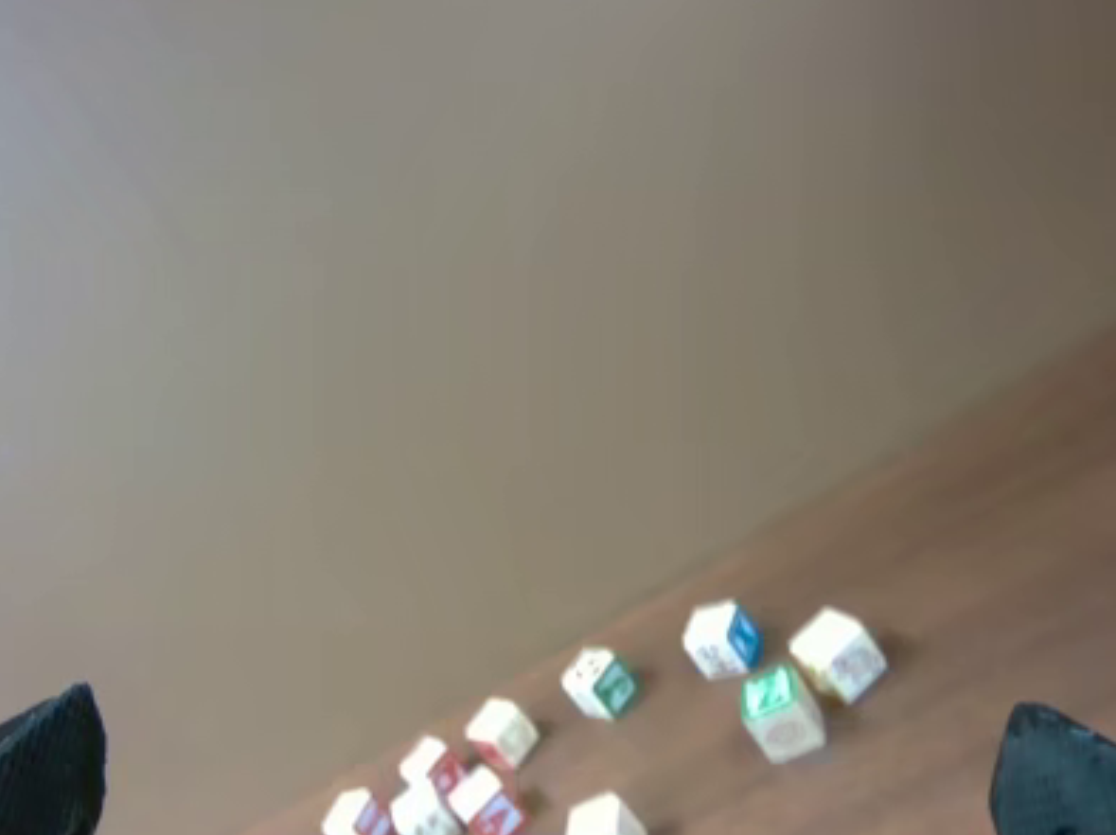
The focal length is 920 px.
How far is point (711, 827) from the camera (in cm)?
45.4
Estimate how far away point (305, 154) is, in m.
0.598
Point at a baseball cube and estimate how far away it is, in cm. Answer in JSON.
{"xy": [782, 719], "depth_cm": 45.4}
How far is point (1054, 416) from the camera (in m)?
0.570
